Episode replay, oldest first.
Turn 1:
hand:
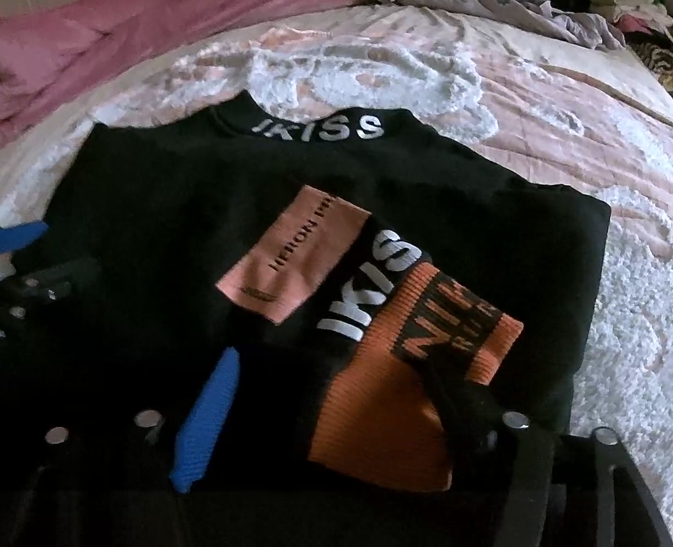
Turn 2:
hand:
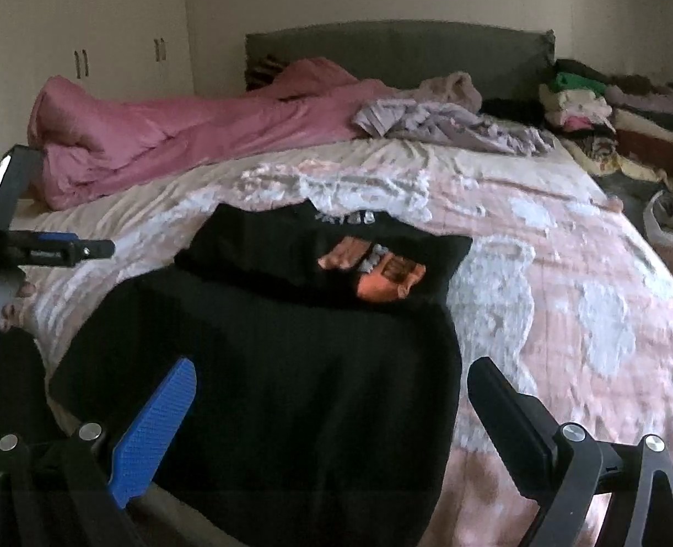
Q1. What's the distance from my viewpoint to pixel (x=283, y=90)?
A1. 1723 millimetres

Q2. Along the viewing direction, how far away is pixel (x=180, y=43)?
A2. 2229 millimetres

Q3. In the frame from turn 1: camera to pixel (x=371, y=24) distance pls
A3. 485 millimetres

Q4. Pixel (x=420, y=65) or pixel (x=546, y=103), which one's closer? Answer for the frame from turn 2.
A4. pixel (x=546, y=103)

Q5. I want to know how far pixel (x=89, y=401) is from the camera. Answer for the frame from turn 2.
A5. 265 millimetres

